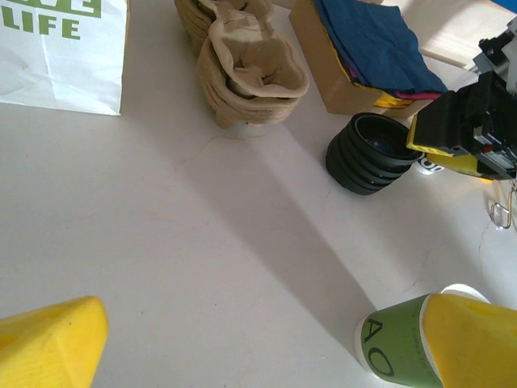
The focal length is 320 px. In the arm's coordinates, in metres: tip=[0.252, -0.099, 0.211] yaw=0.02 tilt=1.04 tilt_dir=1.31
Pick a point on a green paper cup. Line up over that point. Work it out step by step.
Green paper cup: pixel (392, 349)
Spot straight below the gripper: (158, 351)
Error right in the picture: about 0.186 m
Error up in the picture: about 0.002 m
Picture right, in the arm's axes = (cos(yaw), sin(yaw)) = (cos(0.02), sin(0.02)) = (1.000, 0.020)
Picture up, in the arm's axes = (-sin(yaw), cos(yaw)) = (-0.020, 1.000)
Move = error right * picture right + error up * picture up = 0.186 * (1.000, 0.020) + 0.002 * (-0.020, 1.000) = (0.186, 0.006) m
New position = tip + move = (0.252, -0.099) + (0.186, 0.006) = (0.438, -0.093) m
Distance to move = sqrt(0.186^2 + 0.006^2) = 0.186 m
Already lined up (within 0.02 m)? 0.186 >= 0.02, so no
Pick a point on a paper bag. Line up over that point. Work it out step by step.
Paper bag: pixel (61, 46)
Spot straight below the gripper: (158, 351)
Error right in the picture: about -0.115 m
Error up in the picture: about 0.197 m
Picture right, in the arm's axes = (cos(yaw), sin(yaw)) = (cos(0.02), sin(0.02)) = (1.000, 0.020)
Picture up, in the arm's axes = (-sin(yaw), cos(yaw)) = (-0.020, 1.000)
Move = error right * picture right + error up * picture up = -0.115 * (1.000, 0.020) + 0.197 * (-0.020, 1.000) = (-0.119, 0.195) m
New position = tip + move = (0.252, -0.099) + (-0.119, 0.195) = (0.133, 0.096) m
Distance to move = sqrt((-0.119)^2 + 0.195^2) = 0.228 m
Already lined up (within 0.02 m)? 0.228 >= 0.02, so no
